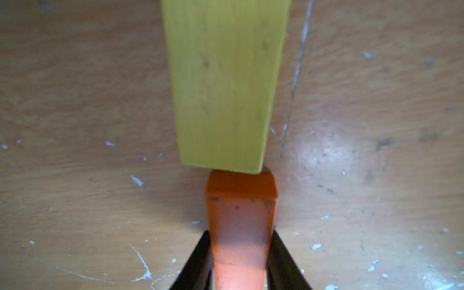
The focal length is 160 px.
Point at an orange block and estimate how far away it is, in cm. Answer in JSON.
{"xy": [240, 194], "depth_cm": 6.3}
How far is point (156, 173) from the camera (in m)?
0.08
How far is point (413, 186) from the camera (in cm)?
7.2
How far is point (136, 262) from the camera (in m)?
0.12
